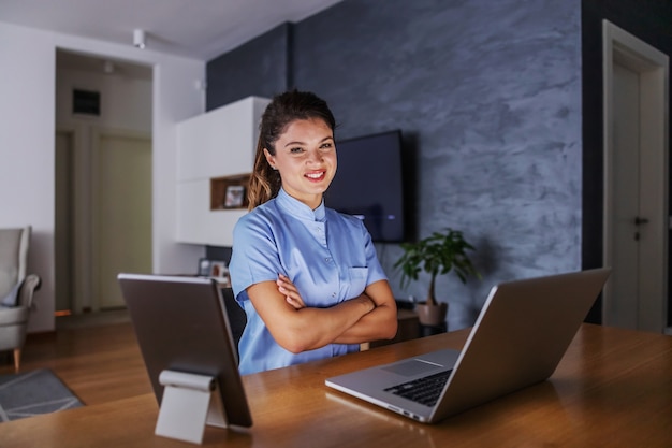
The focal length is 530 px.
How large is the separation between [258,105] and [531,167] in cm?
247

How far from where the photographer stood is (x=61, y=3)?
13.8ft

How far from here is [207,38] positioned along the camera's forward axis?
500 centimetres

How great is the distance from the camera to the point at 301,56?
4566 millimetres

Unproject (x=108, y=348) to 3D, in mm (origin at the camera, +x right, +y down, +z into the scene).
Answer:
(-1908, 1046, 4430)

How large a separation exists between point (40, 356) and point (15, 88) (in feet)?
7.74

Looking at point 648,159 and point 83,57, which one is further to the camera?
point 83,57

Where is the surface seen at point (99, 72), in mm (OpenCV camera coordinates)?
(-2738, -1751, 6098)

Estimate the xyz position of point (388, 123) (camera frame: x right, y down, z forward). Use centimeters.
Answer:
(37, -71, 370)

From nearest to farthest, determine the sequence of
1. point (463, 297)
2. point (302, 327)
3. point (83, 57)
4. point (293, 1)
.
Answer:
point (302, 327) < point (463, 297) < point (293, 1) < point (83, 57)

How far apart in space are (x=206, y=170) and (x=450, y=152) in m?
2.66

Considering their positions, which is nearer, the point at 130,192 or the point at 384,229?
the point at 384,229

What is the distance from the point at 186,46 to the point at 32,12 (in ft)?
4.39

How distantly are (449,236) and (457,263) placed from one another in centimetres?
16

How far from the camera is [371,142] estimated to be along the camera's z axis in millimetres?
3596

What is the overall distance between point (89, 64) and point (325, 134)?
5.36 m

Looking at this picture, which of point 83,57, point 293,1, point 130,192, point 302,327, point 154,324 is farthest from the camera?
point 130,192

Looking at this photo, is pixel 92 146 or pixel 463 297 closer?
pixel 463 297

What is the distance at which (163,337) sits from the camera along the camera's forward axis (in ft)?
2.27

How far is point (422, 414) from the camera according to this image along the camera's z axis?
0.77m

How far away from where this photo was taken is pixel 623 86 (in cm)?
340

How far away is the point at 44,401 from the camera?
10.2 feet

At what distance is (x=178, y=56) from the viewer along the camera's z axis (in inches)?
218
